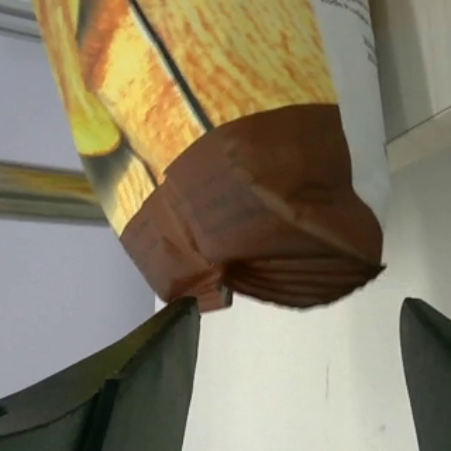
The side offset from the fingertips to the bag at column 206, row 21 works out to 0.7 in to the left.
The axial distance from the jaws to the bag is 0.8 in.
